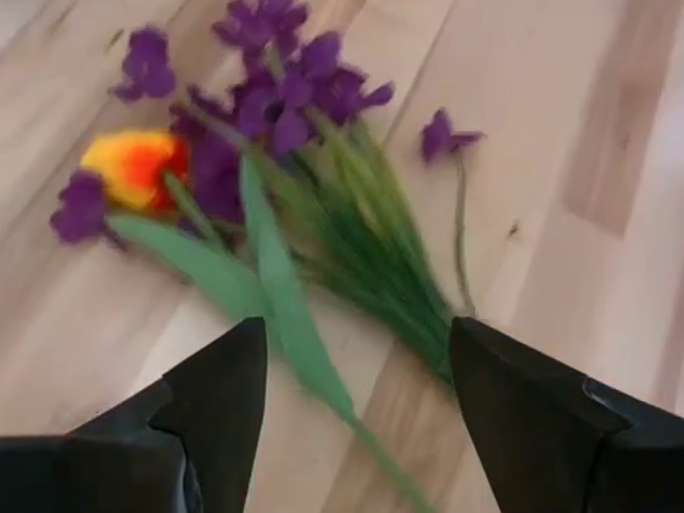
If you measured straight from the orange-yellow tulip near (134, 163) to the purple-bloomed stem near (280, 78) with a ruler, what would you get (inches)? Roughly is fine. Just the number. 3
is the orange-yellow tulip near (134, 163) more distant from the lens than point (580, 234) No.
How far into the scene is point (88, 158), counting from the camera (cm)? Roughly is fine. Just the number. 18
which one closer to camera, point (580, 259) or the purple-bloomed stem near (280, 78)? purple-bloomed stem near (280, 78)
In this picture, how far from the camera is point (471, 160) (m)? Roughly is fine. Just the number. 0.25
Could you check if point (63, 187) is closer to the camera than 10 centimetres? No.
